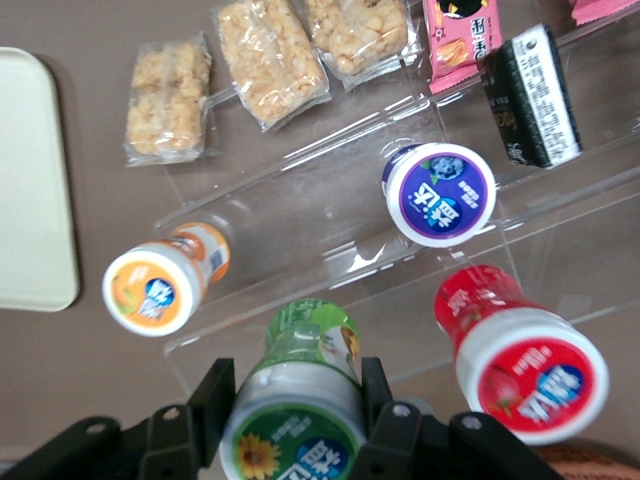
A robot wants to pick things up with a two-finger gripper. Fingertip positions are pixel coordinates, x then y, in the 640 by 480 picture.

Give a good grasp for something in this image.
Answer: [[477, 124], [569, 82]]

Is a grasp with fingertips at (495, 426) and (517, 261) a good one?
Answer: Yes

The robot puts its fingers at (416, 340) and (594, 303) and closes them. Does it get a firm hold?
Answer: Yes

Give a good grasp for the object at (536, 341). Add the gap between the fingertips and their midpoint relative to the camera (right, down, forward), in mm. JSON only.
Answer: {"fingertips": [[440, 387], [581, 301]], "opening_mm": 77, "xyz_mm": [88, 51, 183]}

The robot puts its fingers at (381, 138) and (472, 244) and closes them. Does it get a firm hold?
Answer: No

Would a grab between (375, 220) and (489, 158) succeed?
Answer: Yes

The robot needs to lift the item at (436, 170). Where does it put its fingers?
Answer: [[377, 237], [496, 150]]

